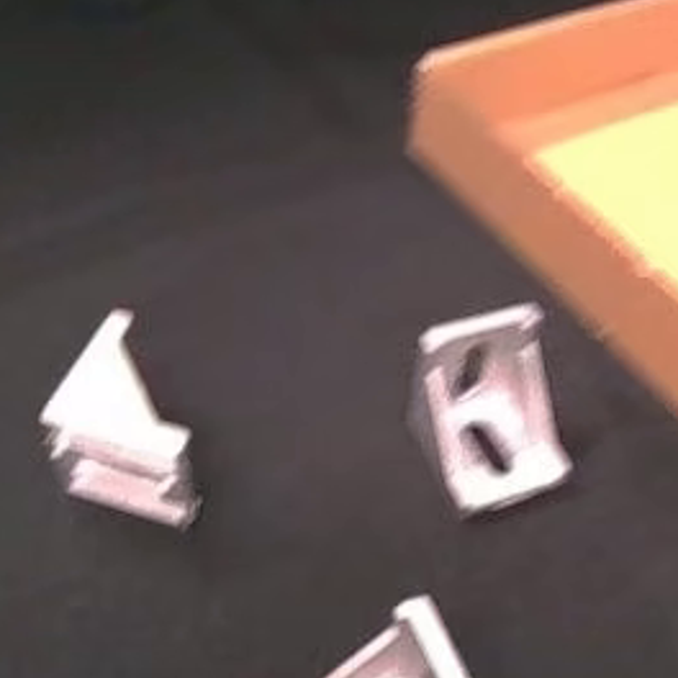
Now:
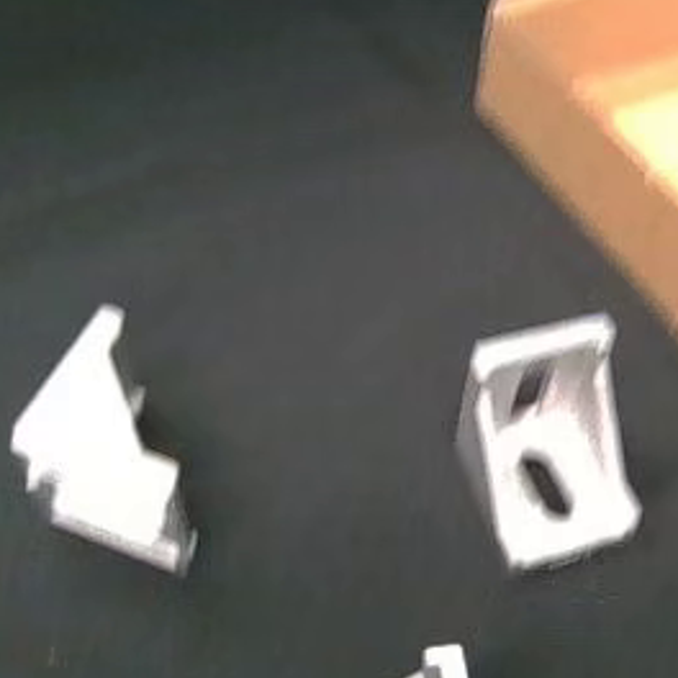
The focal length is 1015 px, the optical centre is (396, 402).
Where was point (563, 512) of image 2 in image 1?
[504, 468]
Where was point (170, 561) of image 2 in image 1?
[174, 520]
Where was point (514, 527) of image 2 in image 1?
[464, 480]
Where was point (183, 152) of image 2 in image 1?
[159, 192]
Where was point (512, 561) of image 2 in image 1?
[463, 505]
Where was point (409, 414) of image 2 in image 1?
[370, 398]
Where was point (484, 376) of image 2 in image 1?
[433, 349]
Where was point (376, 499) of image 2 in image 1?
[346, 466]
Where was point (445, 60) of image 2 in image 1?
[381, 111]
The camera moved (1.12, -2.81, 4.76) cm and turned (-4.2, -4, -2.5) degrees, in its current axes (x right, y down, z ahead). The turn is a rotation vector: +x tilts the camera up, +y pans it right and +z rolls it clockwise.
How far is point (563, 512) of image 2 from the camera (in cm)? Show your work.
Same point in image 1: (504, 468)
Lens distortion: small
With the camera's turn undone = (504, 468) rotated by (4.2, 4, 2.5) degrees = (575, 400)
Shift in y = 400 - 512 = -112 px
Pixels from centre = 400 - 402 = -2 px
Depth = (focal length * move down - pixels from centre * move ahead) / shift = (1015 * (-2.81) - (-2) * 4.76) / (-112) = (-2852.15 - (-9.52)) / (-112) = -2842.63 / (-112) = 25.4 cm
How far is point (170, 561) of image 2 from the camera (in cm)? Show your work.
Same point in image 1: (174, 520)
Lens distortion: small
With the camera's turn undone = (174, 520) rotated by (4.2, 4, 2.5) degrees = (245, 436)
Shift in y = 436 - 561 = -125 px
Pixels from centre = 436 - 402 = 34 px
Depth = (focal length * move down - pixels from centre * move ahead) / shift = (1015 * (-2.81) - 34 * 4.76) / (-125) = (-2852.15 - 161.84) / (-125) = -3013.99 / (-125) = 24.1 cm
